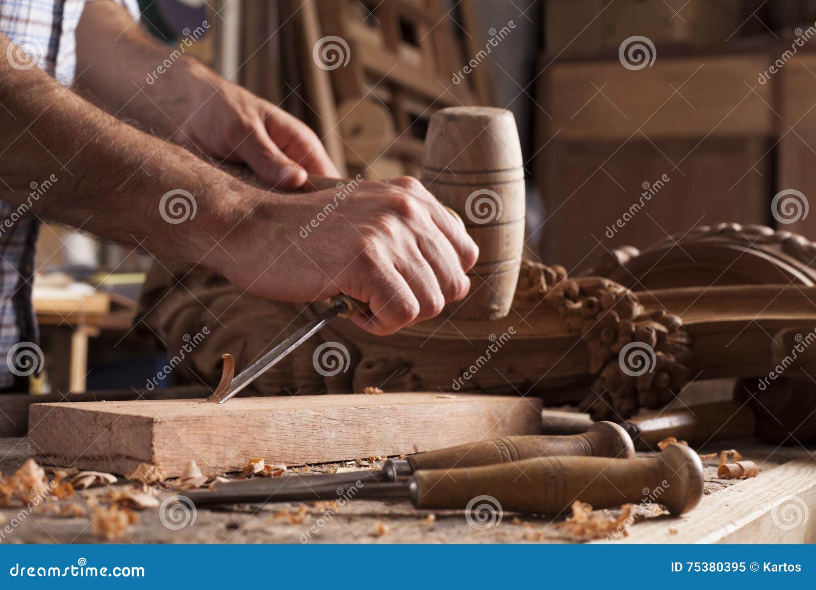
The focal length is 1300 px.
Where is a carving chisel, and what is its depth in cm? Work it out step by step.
Pixel: (507, 485)
Opposite edges: (188, 497), (698, 477)
Size in pixels = sqrt((698 - 188)^2 + (497 - 477)^2) = 510 px
Real size: about 21.4 cm
Distance = focal length * real size / size in pixels = 1300 * 21.4 / 510 = 54.5 cm
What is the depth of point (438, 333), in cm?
77.3
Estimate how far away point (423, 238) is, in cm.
68.6
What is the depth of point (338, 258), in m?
0.66
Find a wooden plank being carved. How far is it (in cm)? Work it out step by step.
Pixel: (269, 429)
Opposite edges: (28, 437), (538, 417)
Size in pixels = sqrt((538 - 28)^2 + (437 - 417)^2) = 510 px
Real size: about 24.2 cm
Distance = focal length * real size / size in pixels = 1300 * 24.2 / 510 = 61.7 cm
